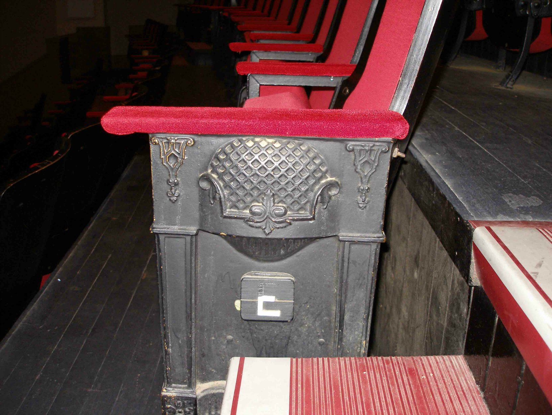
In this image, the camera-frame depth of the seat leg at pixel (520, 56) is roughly 2.92 m.
